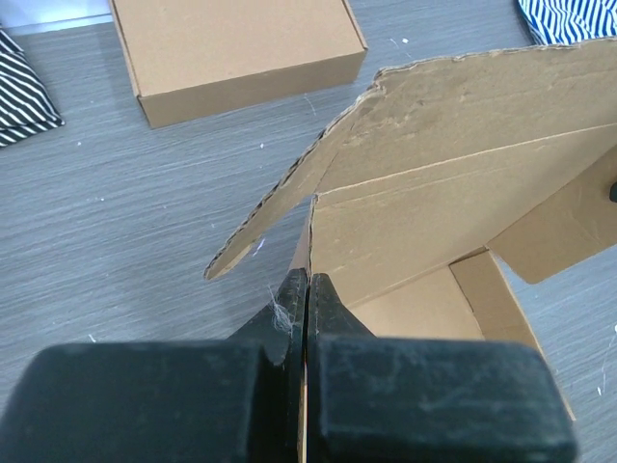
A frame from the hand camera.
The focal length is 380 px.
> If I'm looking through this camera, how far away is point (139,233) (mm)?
399
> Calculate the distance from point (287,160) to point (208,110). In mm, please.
108
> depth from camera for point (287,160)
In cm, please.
44.7
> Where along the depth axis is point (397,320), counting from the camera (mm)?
395
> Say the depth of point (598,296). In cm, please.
46.1
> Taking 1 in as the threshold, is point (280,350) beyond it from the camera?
Yes
